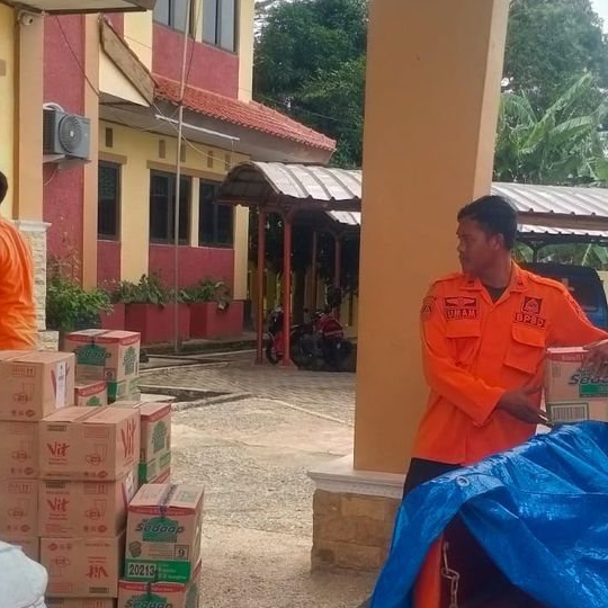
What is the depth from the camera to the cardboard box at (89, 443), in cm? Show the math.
Edge pixels: (38, 444), (140, 444)
Real span across the line of sight ≈ 33.2 cm
Span in the image = 140 - 38 = 102 px
Focal length ≈ 1040 px
Depth = focal length · real span / span in the image = 1040 · 33.2 / 102 = 338.5 cm
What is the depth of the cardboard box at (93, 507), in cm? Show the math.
Edge pixels: (38, 490), (136, 490)
Real span across the line of sight ≈ 32.1 cm
Span in the image = 136 - 38 = 98 px
Depth = focal length · real span / span in the image = 1040 · 32.1 / 98 = 340.7 cm
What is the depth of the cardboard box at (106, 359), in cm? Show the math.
Edge pixels: (64, 348), (140, 348)
Real span across the line of sight ≈ 30.6 cm
Span in the image = 140 - 64 = 76 px
Depth = focal length · real span / span in the image = 1040 · 30.6 / 76 = 418.7 cm
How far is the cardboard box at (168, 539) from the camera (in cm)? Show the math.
Edge pixels: (163, 483), (163, 583)
Real span across the line of sight ≈ 33.4 cm
Span in the image = 583 - 483 = 100 px
Depth = focal length · real span / span in the image = 1040 · 33.4 / 100 = 347.4 cm
